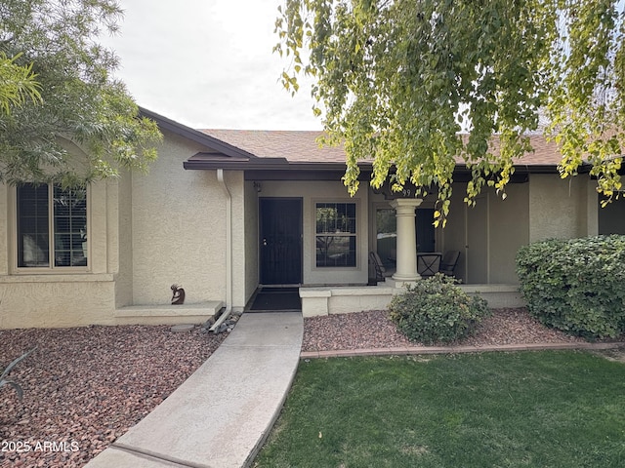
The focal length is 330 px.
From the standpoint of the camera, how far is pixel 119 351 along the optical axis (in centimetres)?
465

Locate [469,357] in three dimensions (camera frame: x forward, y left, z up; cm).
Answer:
(454, -217, -171)

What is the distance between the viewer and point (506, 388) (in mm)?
3666

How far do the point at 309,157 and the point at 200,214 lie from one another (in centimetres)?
244

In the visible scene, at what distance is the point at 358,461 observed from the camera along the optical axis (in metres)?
2.52

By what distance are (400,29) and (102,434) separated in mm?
4384

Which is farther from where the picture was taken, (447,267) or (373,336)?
(447,267)

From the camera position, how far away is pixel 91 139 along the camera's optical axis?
13.0 feet

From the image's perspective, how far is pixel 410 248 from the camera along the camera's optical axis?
6.45 m

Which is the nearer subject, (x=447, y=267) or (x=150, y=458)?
(x=150, y=458)

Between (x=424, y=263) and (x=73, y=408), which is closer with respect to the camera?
(x=73, y=408)

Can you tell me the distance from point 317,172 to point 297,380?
3.68 meters

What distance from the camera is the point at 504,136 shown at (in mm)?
2990

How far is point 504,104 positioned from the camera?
8.44 ft

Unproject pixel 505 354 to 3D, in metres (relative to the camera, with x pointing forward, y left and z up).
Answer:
(4.64, -2.73, -1.71)

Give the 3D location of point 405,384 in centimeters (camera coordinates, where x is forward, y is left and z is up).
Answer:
(373, -106, -172)

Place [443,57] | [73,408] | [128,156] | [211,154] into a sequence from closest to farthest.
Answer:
[443,57]
[73,408]
[128,156]
[211,154]

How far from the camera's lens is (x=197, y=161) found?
5.68 metres

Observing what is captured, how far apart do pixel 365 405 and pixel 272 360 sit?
4.70 feet

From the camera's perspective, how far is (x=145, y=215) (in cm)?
625

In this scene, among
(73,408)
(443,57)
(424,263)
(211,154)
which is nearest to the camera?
(443,57)

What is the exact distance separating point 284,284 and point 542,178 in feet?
21.0

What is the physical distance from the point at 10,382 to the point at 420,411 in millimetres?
3824
